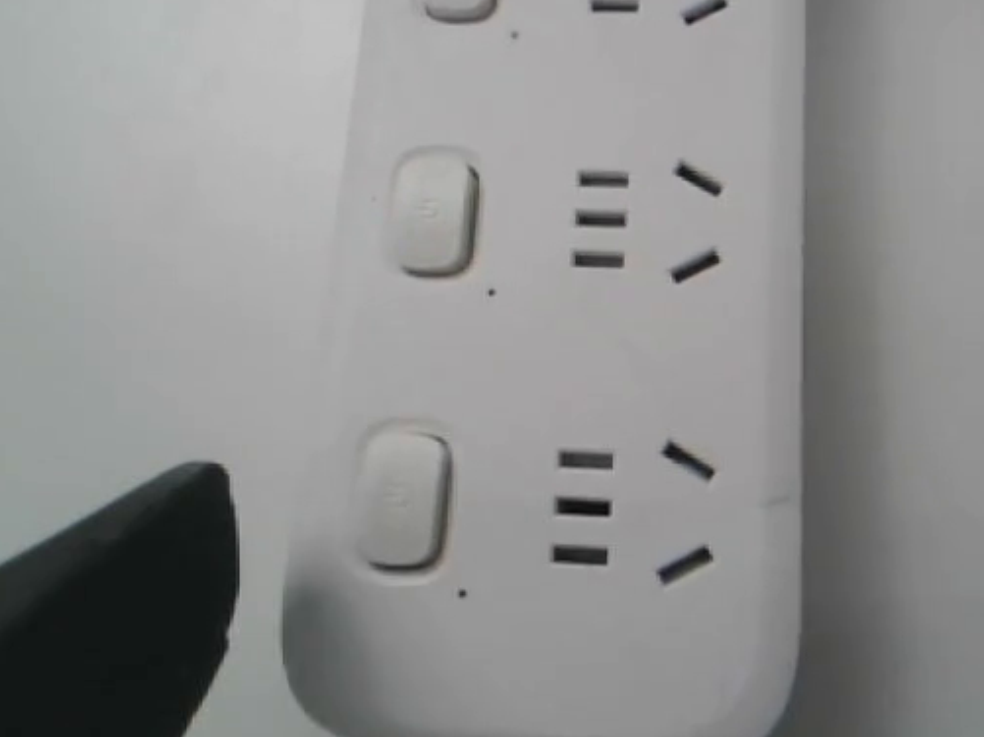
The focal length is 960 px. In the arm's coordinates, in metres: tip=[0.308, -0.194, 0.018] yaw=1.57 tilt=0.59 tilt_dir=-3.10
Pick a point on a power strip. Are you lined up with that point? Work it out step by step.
Power strip: pixel (580, 333)
Going straight down, the gripper lands at: (628, 564)
Offset right in the image ≈ -0.006 m
Offset up in the image ≈ 0.028 m
Image right, in the arm's axes = (cos(yaw), sin(yaw)) = (cos(1.57), sin(1.57)) = (0.001, 1.000)
Image up, in the arm's axes = (-sin(yaw), cos(yaw)) = (-1.000, 0.001)
Move = offset right × image right + offset up × image up = -0.006 × (0.001, 1.000) + 0.028 × (-1.000, 0.001) = (-0.028, -0.006) m
New position = tip + move = (0.308, -0.194) + (-0.028, -0.006) = (0.280, -0.200) m
Distance to move = √((-0.028)² + (-0.006)²) = 0.029 m
Lined up (within 0.02 m)? 0.029 ≥ 0.02, so no
